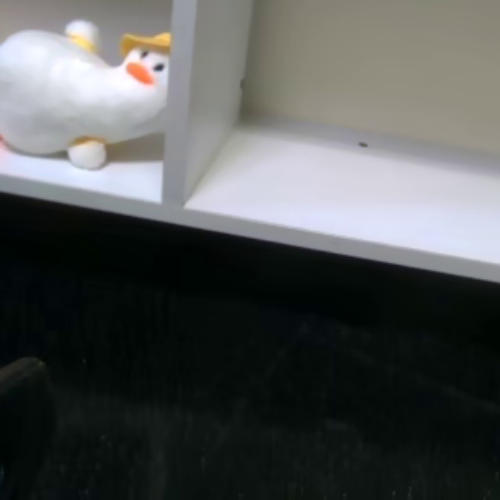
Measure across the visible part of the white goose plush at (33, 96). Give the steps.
Actual size ≈ 7.2 cm
Edges: (26, 150), (43, 32)
Size in the image = √((43 - 26)² + (150 - 32)²) = 119 px
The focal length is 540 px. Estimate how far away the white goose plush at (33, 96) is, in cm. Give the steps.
Depth = focal length · actual size / size in the image = 540 · 7.2 / 119 = 32.7 cm
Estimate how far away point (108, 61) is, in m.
0.358
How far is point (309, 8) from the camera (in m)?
0.446
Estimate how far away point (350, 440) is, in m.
0.293
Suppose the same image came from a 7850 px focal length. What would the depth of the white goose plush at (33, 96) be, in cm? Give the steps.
Depth = focal length · actual size / size in the image = 7850 · 7.2 / 119 = 475.0 cm
